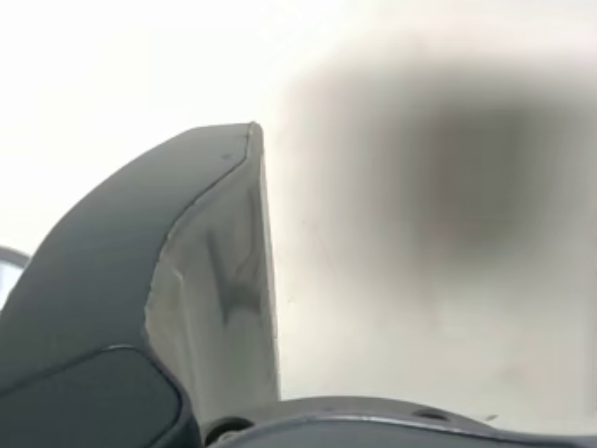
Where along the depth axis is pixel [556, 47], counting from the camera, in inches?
10.5 inches
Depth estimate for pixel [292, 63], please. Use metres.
0.279 metres
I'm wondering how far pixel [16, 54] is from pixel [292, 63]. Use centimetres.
12.3 centimetres
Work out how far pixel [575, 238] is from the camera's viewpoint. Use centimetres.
30.6 centimetres
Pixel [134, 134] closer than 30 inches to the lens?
Yes
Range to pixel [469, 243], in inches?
12.3 inches
